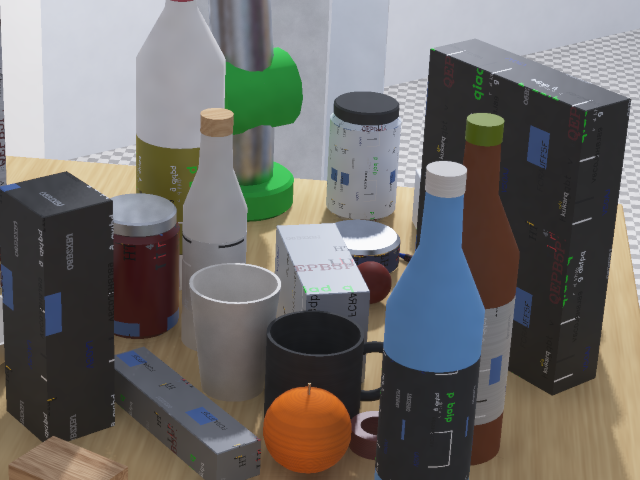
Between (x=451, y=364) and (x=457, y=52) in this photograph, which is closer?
(x=451, y=364)

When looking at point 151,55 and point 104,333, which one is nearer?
point 104,333

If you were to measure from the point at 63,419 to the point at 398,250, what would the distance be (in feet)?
1.552

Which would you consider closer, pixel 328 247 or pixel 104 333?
pixel 104 333

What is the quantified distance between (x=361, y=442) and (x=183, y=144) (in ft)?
1.248

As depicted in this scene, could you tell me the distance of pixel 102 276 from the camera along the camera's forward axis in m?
1.403

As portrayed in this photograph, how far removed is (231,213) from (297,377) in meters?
0.187

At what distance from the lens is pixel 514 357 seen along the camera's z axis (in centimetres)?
158.2

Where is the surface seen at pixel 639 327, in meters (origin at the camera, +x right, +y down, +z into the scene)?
(0.320, 0.088, 1.687)

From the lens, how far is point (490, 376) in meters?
1.407

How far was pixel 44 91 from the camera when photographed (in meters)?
4.292

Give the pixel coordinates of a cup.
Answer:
(233, 327)

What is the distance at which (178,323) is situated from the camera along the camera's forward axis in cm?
165.1

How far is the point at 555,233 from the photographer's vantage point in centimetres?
150.0

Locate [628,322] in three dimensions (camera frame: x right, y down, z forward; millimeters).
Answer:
(310, 83, 1696)

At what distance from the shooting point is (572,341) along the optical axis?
1.543 m

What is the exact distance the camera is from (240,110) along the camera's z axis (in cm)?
182.1

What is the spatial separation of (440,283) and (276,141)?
2.270 metres
